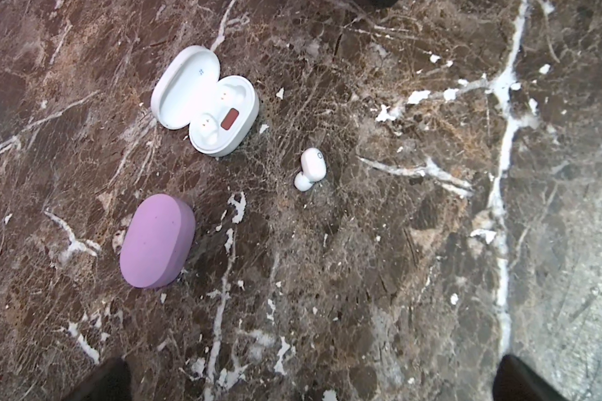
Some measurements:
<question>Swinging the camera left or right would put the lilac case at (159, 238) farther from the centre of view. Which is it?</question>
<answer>Right</answer>
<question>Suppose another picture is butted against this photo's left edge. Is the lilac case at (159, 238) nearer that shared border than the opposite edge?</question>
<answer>Yes</answer>
